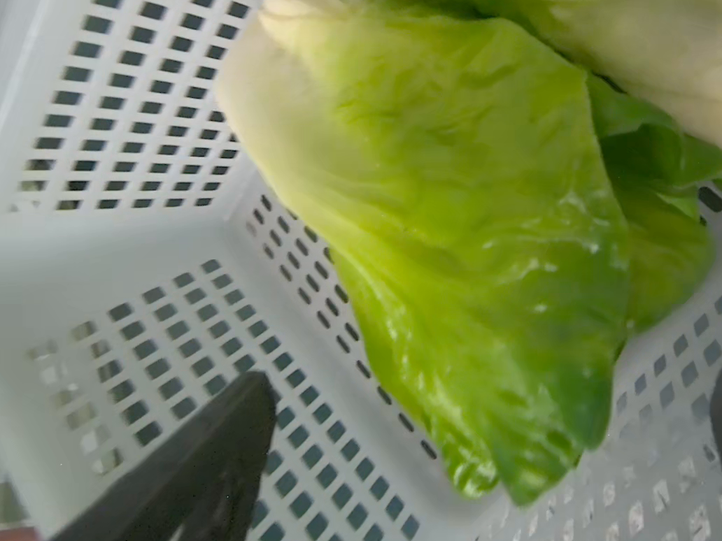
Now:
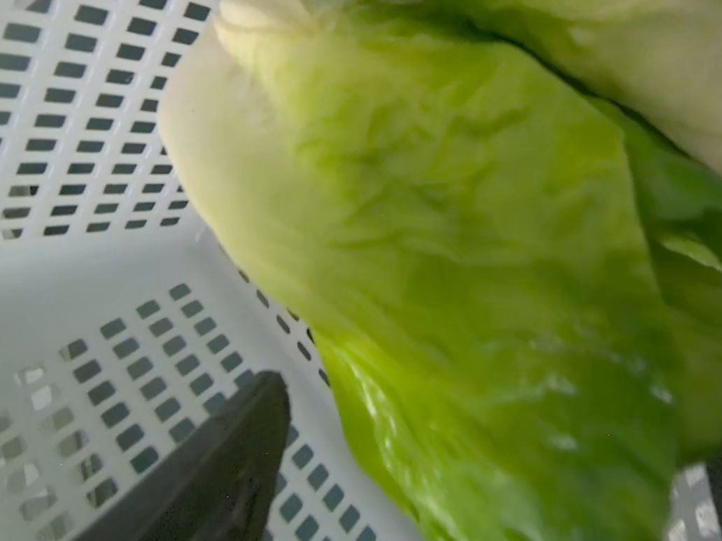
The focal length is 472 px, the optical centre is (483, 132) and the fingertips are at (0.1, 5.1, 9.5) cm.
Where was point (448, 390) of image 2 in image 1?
[456, 287]
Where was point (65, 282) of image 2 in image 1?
[115, 250]
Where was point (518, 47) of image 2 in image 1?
[510, 21]
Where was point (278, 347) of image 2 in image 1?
[299, 316]
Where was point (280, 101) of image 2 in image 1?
[319, 73]
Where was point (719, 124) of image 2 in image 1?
[668, 82]
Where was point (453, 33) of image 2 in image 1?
[460, 16]
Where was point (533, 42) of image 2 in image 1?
[523, 20]
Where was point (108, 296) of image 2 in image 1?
[149, 264]
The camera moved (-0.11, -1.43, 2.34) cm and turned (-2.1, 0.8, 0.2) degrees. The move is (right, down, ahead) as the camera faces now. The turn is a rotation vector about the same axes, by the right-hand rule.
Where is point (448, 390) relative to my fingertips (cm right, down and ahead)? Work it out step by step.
Same point in image 1: (456, 287)
Lens distortion: small
With the camera's turn undone = (456, 287) rotated by (2.1, -0.8, -0.2) degrees = (450, 268)
Disparity in y = 268 - 390 = -122 px
Pixels from centre = 268 - 132 = 136 px
Depth = (focal length × move down - pixels from centre × move ahead) / disparity = (472 × (-1.43) - 136 × 2.34) / (-122) = (-674.96 - 318.24) / (-122) = -993.2 / (-122) = 8.1 cm
Right of the camera ≈ -0.6 cm
Down from the camera ≈ 4.2 cm
From the fingertips = (right, down, depth) - fingertips = (-0.6, 4.2, 8.1) - (0.1, 5.1, 9.5) = (-0.7, -0.9, -1.4) cm
Between the fingers? maybe
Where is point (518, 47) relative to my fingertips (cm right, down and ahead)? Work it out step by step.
Same point in image 1: (510, 21)
Lens distortion: small
With the camera's turn undone = (510, 21) rotated by (2.1, -0.8, -0.2) degrees = (503, 3)
Disparity in y = 3 - 47 = -44 px
Pixels from centre = 3 - 132 = -129 px
Depth = (focal length × move down - pixels from centre × move ahead) / disparity = (472 × (-1.43) - (-129) × 2.34) / (-44) = (-674.96 - (-301.86)) / (-44) = -373.1 / (-44) = 8.5 cm
Right of the camera = (x - centre x) × depth / focal length = (518 - 483) × 8.5 / 472 = 0.6 cm
Down from the camera = (y - centre y) × depth / focal length = (47 - 132) × 8.5 / 472 = -1.5 cm
From the fingertips = (right, down, depth) - fingertips = (0.6, -1.5, 8.5) - (0.1, 5.1, 9.5) = (0.5, -6.6, -1.0) cm
Between the fingers? no
